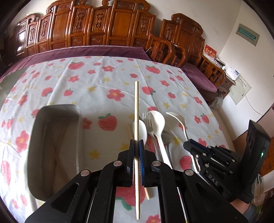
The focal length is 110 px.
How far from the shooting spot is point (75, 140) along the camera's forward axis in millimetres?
214

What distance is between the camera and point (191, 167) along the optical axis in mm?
241

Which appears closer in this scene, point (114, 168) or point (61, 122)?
point (114, 168)

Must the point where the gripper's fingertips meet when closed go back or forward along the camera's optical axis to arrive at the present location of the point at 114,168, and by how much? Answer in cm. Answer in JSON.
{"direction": "back", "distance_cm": 5.7}

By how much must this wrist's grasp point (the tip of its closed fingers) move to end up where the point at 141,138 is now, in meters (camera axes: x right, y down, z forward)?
(0.012, 0.018, 0.123)

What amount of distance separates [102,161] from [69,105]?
14.6cm

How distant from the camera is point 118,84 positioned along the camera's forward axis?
1.203 feet

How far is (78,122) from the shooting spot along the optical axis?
0.188m

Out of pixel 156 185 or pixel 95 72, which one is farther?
pixel 95 72

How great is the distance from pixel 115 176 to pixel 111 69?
1.432 ft

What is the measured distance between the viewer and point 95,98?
0.995ft

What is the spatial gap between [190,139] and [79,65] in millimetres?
513

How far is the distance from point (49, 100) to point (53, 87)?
6.8cm

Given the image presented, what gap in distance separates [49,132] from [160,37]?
131.8 centimetres

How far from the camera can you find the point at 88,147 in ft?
0.707

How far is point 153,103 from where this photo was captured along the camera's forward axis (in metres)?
0.349

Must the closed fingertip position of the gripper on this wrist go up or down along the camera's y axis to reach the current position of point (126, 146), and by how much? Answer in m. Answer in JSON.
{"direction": "down", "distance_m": 0.035}

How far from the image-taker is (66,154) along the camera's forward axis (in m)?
0.188

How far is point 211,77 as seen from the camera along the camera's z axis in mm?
1043

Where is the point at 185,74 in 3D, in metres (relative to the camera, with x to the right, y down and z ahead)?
(0.431, -0.371, 0.802)

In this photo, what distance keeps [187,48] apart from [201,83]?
64.9cm

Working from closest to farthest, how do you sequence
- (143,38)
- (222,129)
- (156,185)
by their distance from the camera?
(156,185) → (143,38) → (222,129)

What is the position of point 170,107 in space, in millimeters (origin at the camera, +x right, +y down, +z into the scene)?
(120, -31, 361)

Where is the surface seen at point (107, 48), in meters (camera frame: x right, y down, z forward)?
(-0.282, -0.647, 0.826)

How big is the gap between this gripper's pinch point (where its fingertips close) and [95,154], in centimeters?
13.2

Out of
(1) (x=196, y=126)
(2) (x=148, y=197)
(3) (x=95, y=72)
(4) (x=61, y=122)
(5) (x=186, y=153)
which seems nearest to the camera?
(2) (x=148, y=197)

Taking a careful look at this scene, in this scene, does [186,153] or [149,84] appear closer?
[186,153]
